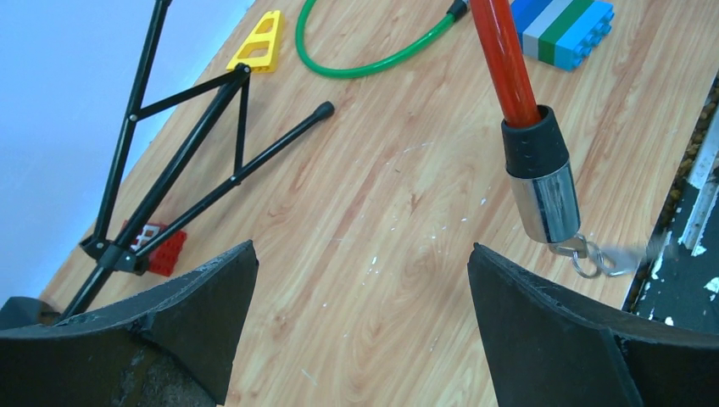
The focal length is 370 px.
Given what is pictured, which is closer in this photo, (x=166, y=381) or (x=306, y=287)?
(x=166, y=381)

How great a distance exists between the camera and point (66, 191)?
1.909 feet

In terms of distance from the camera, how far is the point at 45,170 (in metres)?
0.553

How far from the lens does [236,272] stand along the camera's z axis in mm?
124

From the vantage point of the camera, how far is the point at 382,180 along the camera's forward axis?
0.421 metres

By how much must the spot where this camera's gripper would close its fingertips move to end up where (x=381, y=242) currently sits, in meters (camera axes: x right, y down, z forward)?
(0.017, 0.021, 0.240)

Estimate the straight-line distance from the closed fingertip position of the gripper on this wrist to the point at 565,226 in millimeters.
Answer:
88

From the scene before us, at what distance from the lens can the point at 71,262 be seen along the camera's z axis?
22.98 inches

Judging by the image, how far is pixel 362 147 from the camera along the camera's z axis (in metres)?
0.451

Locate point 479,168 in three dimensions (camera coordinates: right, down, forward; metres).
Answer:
(0.118, -0.040, 0.381)

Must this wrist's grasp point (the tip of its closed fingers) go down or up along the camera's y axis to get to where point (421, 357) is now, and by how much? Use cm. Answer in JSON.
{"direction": "down", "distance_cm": 11.8}

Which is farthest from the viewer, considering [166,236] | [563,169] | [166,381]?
[166,236]

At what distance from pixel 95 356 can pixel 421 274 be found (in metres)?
0.319

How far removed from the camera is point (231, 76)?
0.476 metres

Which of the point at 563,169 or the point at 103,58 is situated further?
the point at 103,58

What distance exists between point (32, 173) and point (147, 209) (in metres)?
0.260

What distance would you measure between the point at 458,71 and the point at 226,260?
403 mm

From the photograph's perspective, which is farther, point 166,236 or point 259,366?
point 166,236

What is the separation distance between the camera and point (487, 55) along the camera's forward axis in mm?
133

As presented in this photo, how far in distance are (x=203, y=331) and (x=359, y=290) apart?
28.6cm

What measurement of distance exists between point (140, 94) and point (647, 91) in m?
0.528

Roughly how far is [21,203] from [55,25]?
0.265m

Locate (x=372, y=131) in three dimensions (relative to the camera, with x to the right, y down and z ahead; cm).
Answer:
(0.8, -9.5, 45.6)

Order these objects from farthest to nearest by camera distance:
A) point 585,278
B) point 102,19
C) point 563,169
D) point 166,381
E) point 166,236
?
point 102,19 → point 166,236 → point 585,278 → point 563,169 → point 166,381

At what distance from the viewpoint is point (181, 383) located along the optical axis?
0.289 ft

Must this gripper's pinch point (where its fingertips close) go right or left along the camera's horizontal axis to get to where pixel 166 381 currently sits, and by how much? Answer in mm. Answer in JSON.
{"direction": "left", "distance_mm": 43}

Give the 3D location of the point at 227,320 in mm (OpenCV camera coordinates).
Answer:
(-44, 36, 116)
